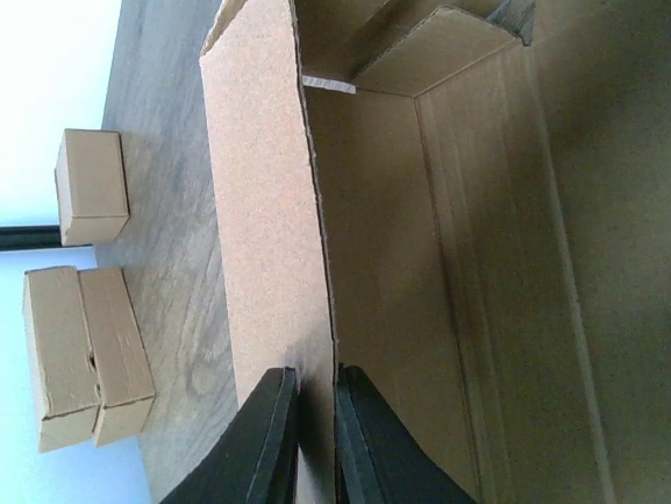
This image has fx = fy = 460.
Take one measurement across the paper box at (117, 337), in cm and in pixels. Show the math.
True size ≈ 19.9 cm
Edges: (111, 267), (126, 437)
Size in pixels = √((126 − 111)² + (437 − 267)²) = 171 px
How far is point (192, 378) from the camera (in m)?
0.396
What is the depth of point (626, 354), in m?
0.126
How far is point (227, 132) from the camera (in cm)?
11.7
